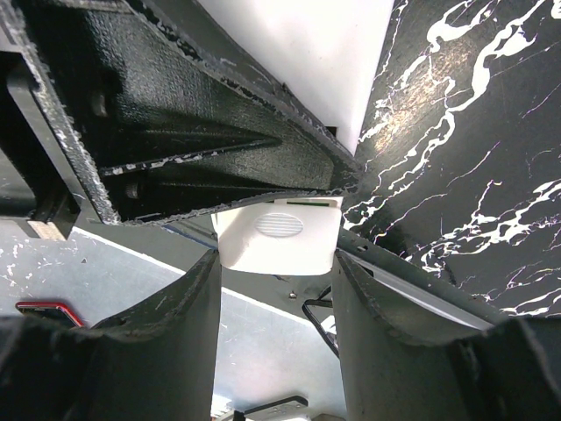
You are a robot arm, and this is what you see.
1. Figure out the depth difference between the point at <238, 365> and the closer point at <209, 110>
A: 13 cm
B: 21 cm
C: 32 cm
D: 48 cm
D: 48 cm
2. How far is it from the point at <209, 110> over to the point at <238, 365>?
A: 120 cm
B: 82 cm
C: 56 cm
C: 56 cm
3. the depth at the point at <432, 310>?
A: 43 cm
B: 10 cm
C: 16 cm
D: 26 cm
A: 43 cm
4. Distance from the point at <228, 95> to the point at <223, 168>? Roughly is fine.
3 cm.
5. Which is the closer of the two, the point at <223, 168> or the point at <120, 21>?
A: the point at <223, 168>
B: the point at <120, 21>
B: the point at <120, 21>
